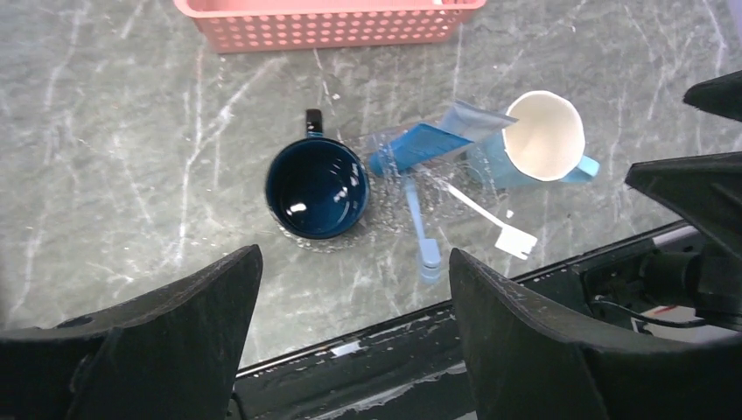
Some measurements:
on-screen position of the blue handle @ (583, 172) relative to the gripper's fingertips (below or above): above
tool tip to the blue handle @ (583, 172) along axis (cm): 18
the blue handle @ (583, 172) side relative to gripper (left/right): right
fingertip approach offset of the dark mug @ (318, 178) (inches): 8
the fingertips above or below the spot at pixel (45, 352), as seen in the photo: above
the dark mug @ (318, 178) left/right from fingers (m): 0.05 to the left
